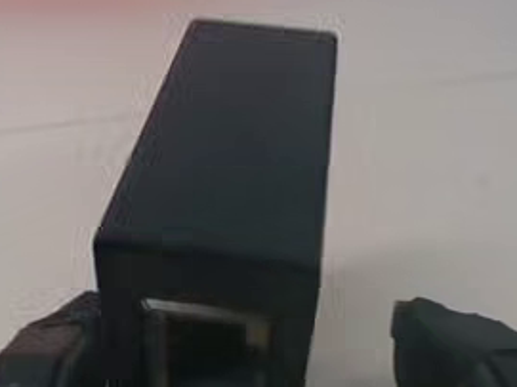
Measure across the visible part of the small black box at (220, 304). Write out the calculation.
Actual size ≈ 2.2 cm
Edge pixels: (100, 292), (315, 314)
Apparent size = √((315 - 100)² + (314 - 292)²) = 216 px
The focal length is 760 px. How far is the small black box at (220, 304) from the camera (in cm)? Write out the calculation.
Distance = focal length · actual size / apparent size = 760 · 2.2 / 216 = 7.7 cm
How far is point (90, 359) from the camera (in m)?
0.089
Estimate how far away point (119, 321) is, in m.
0.080
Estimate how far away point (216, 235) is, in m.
0.075
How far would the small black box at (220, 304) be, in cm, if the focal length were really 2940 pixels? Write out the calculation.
Distance = focal length · actual size / apparent size = 2940 · 2.2 / 216 = 29.9 cm
